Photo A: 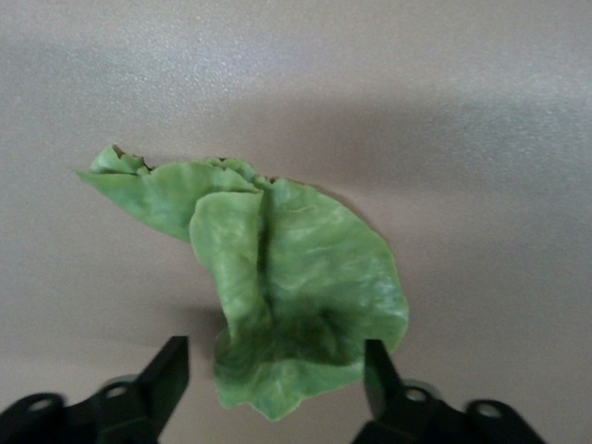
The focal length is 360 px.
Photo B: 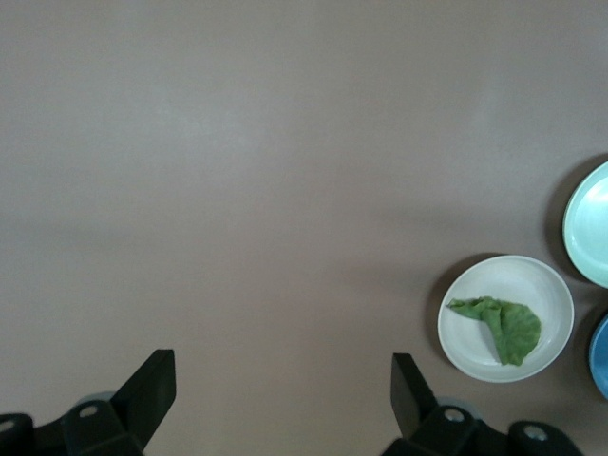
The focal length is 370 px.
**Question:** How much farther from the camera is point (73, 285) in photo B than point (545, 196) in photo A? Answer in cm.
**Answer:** 43.8 cm

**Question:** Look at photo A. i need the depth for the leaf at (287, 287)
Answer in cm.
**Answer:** ~15.0 cm

